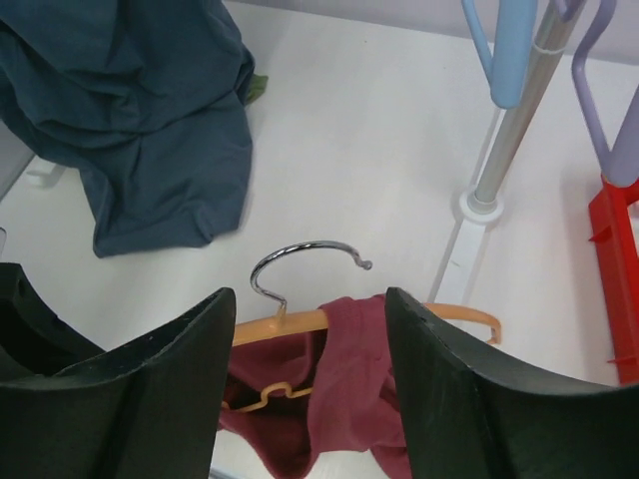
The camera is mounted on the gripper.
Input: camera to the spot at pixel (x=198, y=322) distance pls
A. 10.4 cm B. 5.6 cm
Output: A. 10.4 cm
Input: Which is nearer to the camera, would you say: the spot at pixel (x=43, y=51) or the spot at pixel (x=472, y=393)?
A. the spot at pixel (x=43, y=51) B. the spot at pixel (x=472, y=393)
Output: B. the spot at pixel (x=472, y=393)
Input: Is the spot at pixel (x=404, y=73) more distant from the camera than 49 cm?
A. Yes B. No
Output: A. Yes
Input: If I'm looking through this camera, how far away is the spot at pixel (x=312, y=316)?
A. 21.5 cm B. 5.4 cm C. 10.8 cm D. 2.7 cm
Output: A. 21.5 cm
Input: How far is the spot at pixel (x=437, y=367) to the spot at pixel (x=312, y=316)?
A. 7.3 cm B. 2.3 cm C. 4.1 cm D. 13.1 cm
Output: D. 13.1 cm
